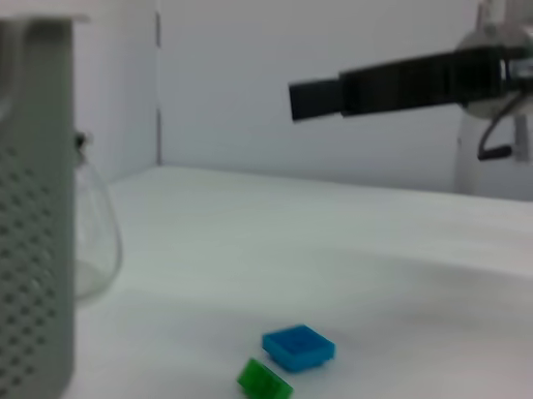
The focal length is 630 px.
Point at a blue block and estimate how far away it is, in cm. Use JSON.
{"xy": [297, 348], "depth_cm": 37.0}
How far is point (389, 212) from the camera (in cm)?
68.7
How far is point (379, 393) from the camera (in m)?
0.349
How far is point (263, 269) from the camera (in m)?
0.524
